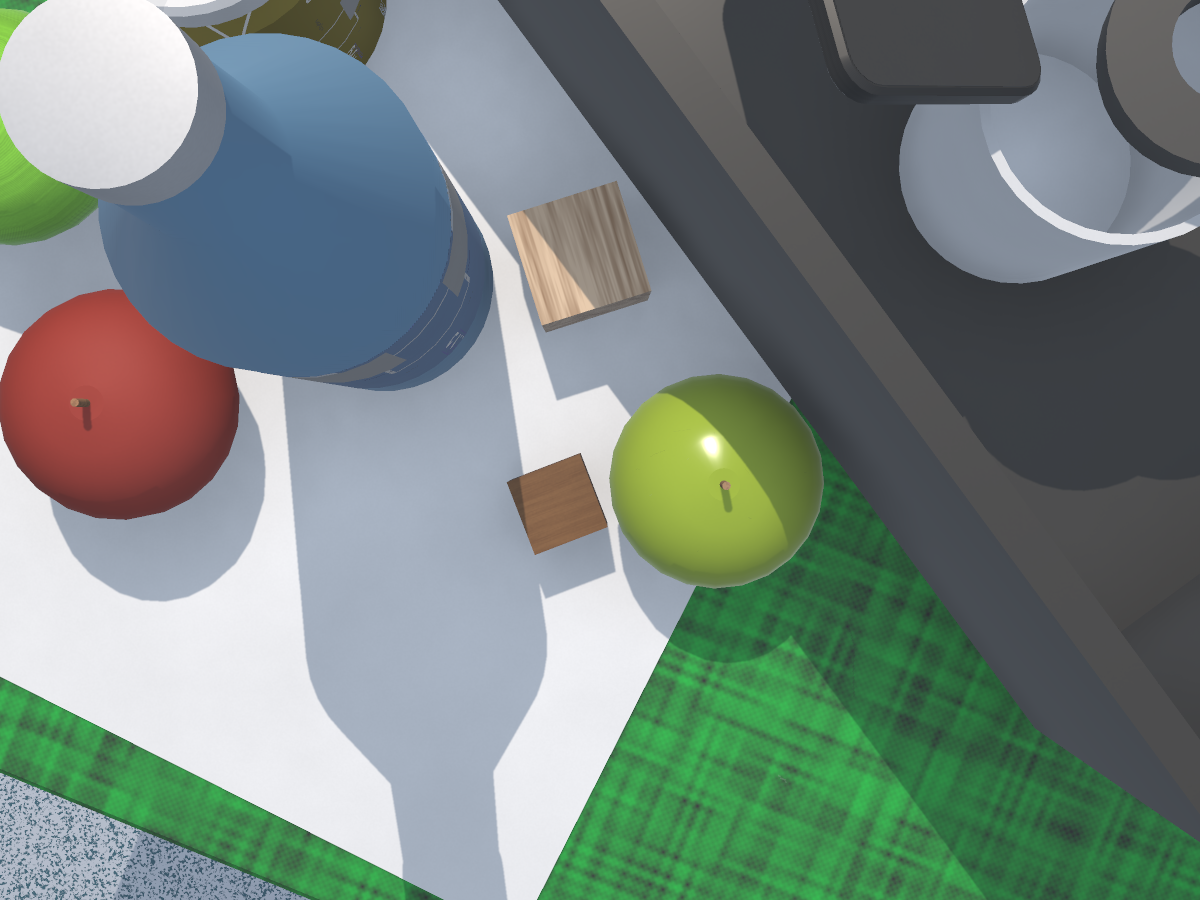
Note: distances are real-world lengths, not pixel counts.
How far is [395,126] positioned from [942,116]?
0.198 metres

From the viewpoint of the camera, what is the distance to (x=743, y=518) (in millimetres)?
465

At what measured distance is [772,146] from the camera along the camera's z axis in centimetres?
52.3

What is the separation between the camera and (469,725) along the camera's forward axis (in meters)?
0.529

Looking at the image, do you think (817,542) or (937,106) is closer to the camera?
(937,106)

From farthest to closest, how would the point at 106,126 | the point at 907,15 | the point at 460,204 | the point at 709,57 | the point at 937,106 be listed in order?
1. the point at 709,57
2. the point at 937,106
3. the point at 460,204
4. the point at 907,15
5. the point at 106,126

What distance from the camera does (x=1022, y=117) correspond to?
20.43 inches

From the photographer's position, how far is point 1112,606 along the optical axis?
52.6cm

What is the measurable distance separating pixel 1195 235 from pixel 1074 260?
9.6 cm

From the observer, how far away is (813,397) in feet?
1.565

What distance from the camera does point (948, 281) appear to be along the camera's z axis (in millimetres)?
524

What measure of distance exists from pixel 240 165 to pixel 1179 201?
0.309m

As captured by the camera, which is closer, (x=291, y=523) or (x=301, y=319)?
(x=301, y=319)

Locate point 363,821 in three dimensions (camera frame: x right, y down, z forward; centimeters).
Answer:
(-8.3, 13.0, 53.0)

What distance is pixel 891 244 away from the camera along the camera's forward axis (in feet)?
1.718

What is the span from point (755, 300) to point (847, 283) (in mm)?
95

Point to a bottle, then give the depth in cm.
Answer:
(253, 193), 27.2 cm

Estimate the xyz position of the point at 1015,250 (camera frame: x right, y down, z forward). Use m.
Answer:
(0.126, -0.061, 0.461)
